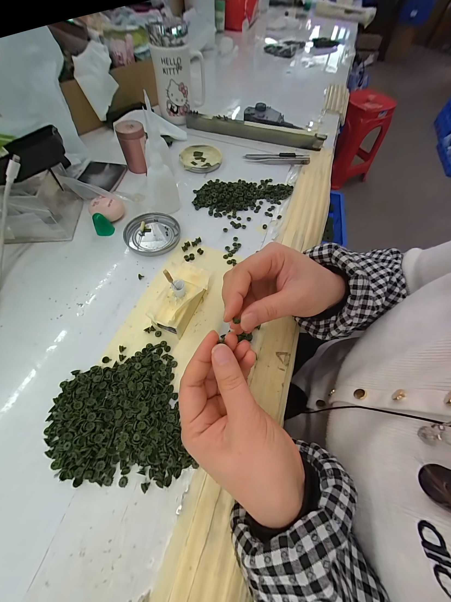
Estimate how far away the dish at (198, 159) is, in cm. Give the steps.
Edge pixels: (179, 158), (222, 158)
Real size ≈ 8.4 cm
Apparent size = 222 - 179 = 43 px
Focal length ≈ 210 px
Distance = focal length * real size / apparent size = 210 * 8.4 / 43 = 41.0 cm
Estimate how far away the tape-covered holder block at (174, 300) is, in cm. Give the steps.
Edge pixels: (192, 265), (161, 330)
Real size ≈ 8.3 cm
Apparent size = sqrt((192 - 161)^2 + (330 - 265)^2) = 72 px
Distance = focal length * real size / apparent size = 210 * 8.3 / 72 = 24.2 cm
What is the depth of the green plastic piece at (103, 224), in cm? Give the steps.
Edge pixels: (100, 213), (100, 236)
Real size ≈ 3.3 cm
Apparent size = 236 - 213 = 23 px
Distance = focal length * real size / apparent size = 210 * 3.3 / 23 = 30.1 cm
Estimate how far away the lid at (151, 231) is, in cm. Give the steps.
Edge pixels: (122, 235), (180, 235)
Real size ≈ 8.5 cm
Apparent size = 180 - 122 = 58 px
Distance = focal length * real size / apparent size = 210 * 8.5 / 58 = 30.8 cm
